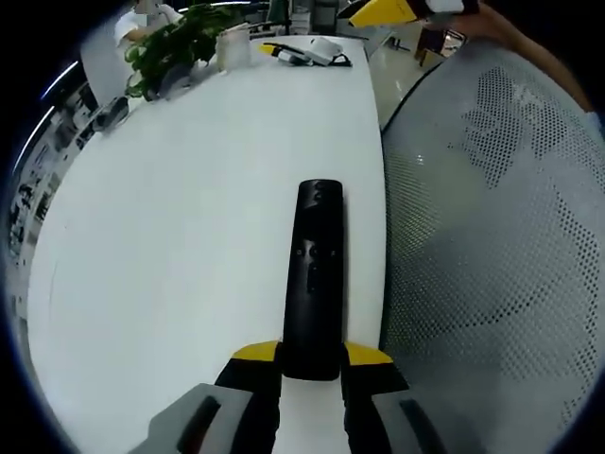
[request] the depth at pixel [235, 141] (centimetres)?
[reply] About 21 centimetres from the camera.
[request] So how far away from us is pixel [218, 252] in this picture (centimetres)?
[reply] Pixel [218, 252] sits about 15 centimetres away.
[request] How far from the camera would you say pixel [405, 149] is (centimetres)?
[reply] Roughly 18 centimetres from the viewpoint.
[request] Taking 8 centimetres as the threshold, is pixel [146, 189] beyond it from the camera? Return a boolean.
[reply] true
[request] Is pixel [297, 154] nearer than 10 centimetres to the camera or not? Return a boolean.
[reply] false
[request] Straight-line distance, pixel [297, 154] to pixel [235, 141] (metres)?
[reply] It's about 0.08 metres.
